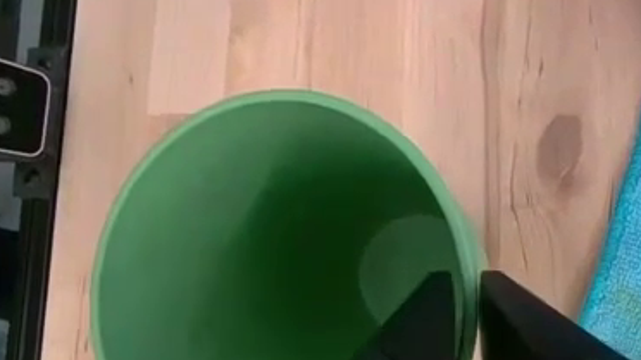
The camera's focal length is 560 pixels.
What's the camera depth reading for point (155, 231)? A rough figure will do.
around 141 mm
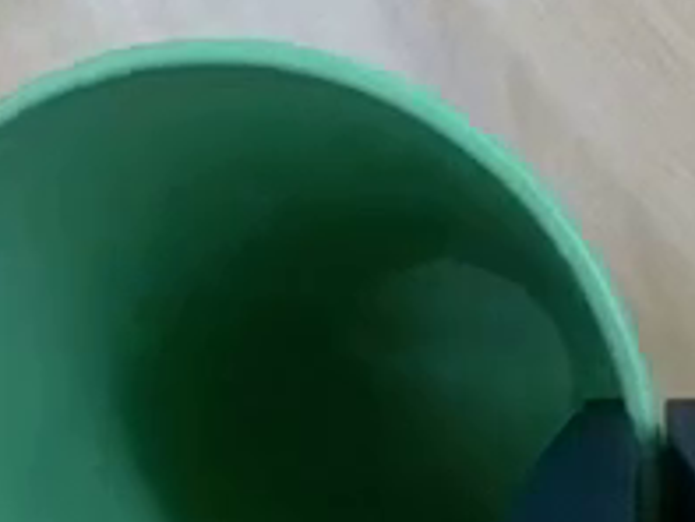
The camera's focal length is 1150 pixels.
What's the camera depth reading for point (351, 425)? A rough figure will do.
around 175 mm
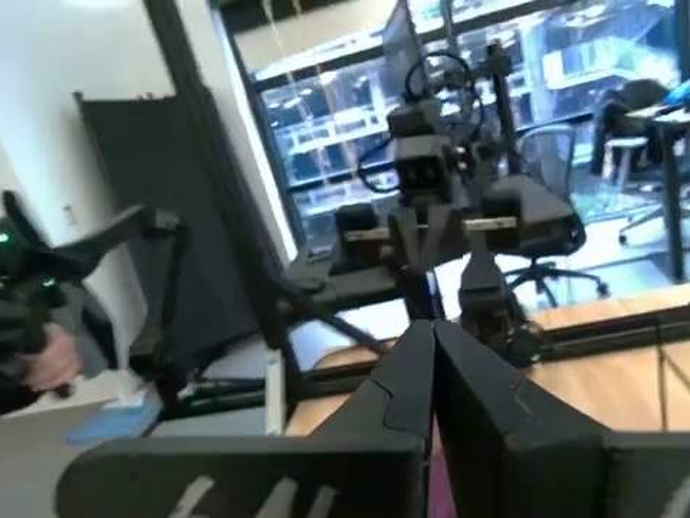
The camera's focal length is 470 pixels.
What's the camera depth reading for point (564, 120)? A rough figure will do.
around 3281 mm
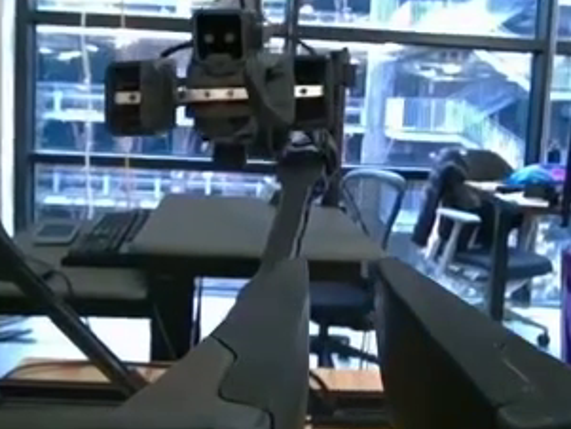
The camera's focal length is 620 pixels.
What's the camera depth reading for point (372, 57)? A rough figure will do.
around 3716 mm
